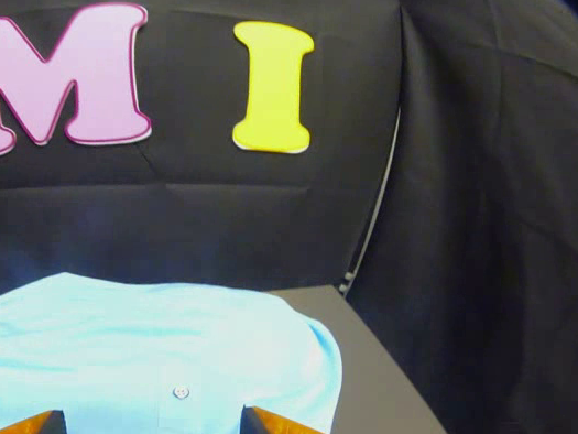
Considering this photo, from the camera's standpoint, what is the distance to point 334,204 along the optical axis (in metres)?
0.822

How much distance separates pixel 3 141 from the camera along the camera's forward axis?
1.553 ft

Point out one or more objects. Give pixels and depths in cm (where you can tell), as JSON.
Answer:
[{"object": "folded light blue shirt", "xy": [149, 351]}, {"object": "grey table", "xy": [391, 383], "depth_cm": 28.5}]

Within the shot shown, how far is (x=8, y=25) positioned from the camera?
0.410m

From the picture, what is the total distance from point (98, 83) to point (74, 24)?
14.3 centimetres

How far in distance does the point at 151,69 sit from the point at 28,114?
23.5cm

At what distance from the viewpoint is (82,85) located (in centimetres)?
51.4

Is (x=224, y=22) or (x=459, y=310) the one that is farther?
(x=459, y=310)

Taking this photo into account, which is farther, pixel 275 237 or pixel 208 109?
pixel 275 237

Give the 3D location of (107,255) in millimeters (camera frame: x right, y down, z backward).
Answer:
(-345, 80, -623)

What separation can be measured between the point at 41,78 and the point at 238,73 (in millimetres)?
354

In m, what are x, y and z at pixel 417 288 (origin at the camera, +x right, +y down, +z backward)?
(0.312, 0.170, -0.797)

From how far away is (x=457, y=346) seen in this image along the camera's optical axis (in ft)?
2.301

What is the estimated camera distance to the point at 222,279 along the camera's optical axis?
76.6cm

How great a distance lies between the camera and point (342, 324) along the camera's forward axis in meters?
0.358

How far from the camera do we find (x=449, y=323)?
72.5cm

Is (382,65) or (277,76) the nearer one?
(277,76)

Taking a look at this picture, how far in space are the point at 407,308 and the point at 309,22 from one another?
28.98 inches
